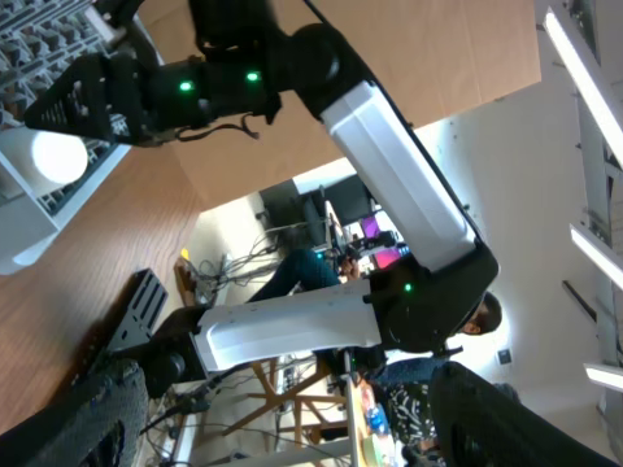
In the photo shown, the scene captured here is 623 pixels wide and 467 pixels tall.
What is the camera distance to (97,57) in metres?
0.31

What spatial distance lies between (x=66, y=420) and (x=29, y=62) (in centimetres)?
60.9

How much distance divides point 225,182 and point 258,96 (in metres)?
0.64

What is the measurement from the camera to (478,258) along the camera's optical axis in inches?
15.36

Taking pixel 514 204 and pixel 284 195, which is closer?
pixel 284 195

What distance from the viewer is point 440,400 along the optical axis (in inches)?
3.85

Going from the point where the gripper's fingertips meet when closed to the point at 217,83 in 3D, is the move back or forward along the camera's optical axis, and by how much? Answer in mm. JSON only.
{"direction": "forward", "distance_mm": 257}

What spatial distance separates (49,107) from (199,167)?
63.9cm

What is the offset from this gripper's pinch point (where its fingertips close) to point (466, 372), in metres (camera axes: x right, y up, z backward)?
(0.038, 0.005, 0.007)

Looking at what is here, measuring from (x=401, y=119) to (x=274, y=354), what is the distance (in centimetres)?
27.7

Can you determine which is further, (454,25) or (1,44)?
(454,25)

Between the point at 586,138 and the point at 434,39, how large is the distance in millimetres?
3201

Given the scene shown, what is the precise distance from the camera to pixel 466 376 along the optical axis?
8.6 cm

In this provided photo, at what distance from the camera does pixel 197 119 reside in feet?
1.19

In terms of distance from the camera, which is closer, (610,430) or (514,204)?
(514,204)

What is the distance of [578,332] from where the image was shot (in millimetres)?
4132

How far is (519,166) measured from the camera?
3.55 m

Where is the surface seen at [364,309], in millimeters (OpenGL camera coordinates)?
(52, -77, -430)

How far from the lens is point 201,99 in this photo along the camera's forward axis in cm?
35.4

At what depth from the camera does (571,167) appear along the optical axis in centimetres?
352.7

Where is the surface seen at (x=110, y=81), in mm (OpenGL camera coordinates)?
(-158, 120, -322)

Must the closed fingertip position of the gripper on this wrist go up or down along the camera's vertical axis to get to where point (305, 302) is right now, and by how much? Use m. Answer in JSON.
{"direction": "down", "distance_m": 0.040}

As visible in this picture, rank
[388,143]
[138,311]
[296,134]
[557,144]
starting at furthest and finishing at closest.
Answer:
[557,144], [296,134], [138,311], [388,143]

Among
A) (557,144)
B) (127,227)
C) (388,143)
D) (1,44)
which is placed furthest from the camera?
(557,144)

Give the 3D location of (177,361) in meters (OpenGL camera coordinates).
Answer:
(-0.148, -0.140, -0.452)

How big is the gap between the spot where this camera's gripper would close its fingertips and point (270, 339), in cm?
37.2

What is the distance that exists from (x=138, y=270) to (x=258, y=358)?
1.018 ft
